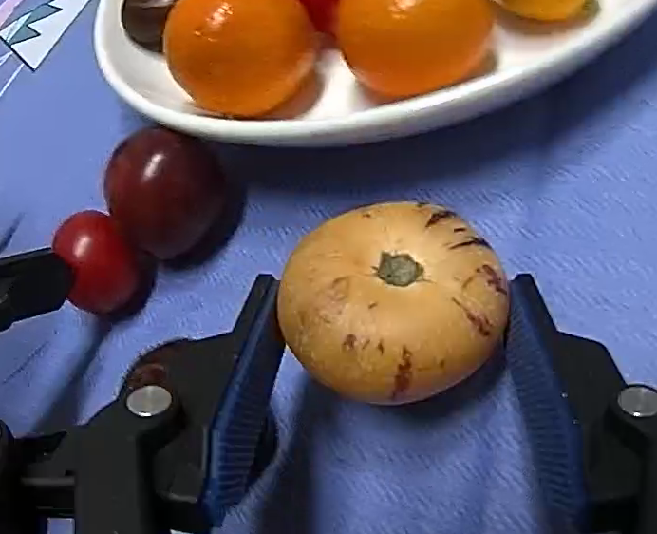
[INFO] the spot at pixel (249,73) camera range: 6.4 inches
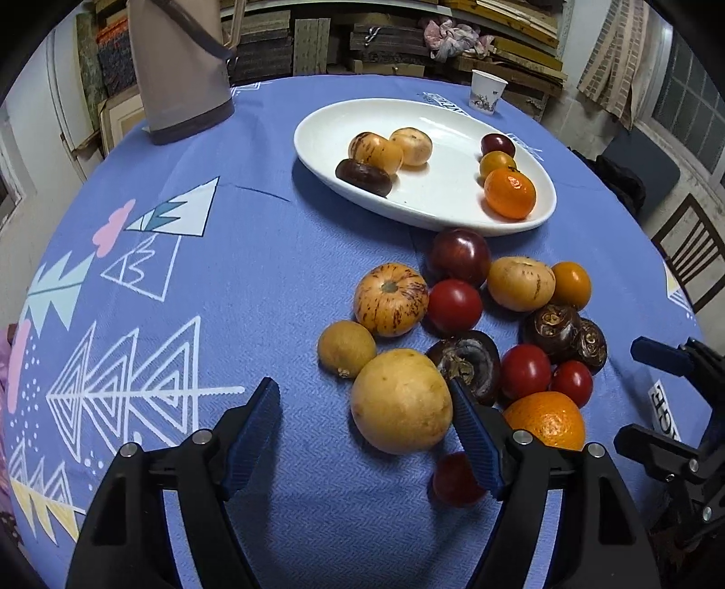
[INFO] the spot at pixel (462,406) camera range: 3.8 inches
